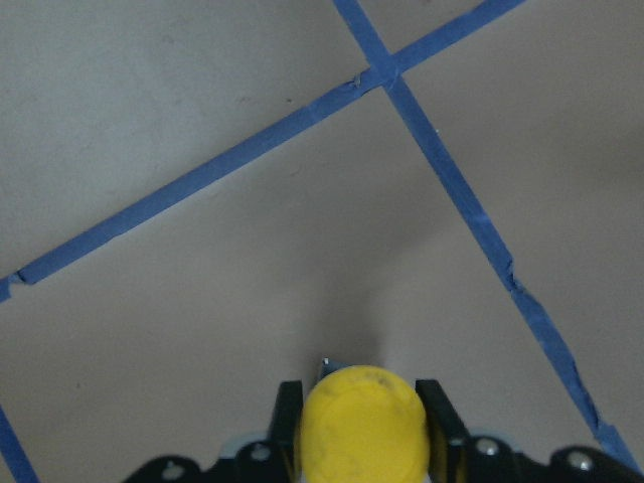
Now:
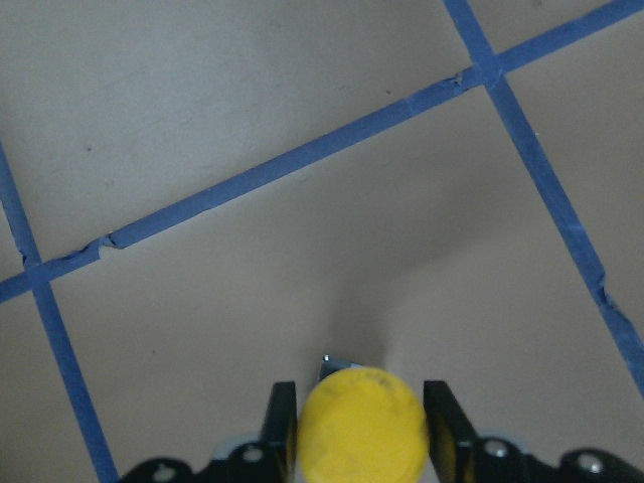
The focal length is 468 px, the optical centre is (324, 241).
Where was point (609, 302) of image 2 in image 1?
[518, 287]
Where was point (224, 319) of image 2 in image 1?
[147, 346]
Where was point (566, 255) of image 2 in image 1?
[474, 246]
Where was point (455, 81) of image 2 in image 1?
[353, 84]
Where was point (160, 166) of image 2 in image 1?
[64, 196]
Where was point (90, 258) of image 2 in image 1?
[1, 297]
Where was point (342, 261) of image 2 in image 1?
[260, 274]
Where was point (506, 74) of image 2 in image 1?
[403, 74]
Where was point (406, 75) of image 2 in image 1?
[305, 82]
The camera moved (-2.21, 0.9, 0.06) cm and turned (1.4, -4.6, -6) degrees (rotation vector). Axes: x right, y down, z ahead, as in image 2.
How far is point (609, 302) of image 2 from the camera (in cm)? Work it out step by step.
In image 1: (518, 287)
Lens distortion: small
Without the rotation = (518, 287) rotated by (-1.4, 4.6, 6) degrees = (557, 323)
Disparity in x = 557 - 609 = -52 px
Pixels from centre = 557 - 324 = 233 px
Depth = (focal length * move right - pixels from centre * move ahead) / disparity = (468 * (-2.21) - 233 * 0.06) / (-52) = (-1034.28 - 13.98) / (-52) = -1048.26 / (-52) = 20.2 cm
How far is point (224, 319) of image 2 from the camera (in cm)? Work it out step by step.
In image 1: (147, 346)
Lens distortion: small
Without the rotation = (147, 346) rotated by (-1.4, 4.6, 6) degrees = (178, 338)
Disparity in x = 178 - 224 = -46 px
Pixels from centre = 178 - 324 = -146 px
Depth = (focal length * move right - pixels from centre * move ahead) / disparity = (468 * (-2.21) - (-146) * 0.06) / (-46) = (-1034.28 - (-8.76)) / (-46) = -1025.52 / (-46) = 22.3 cm
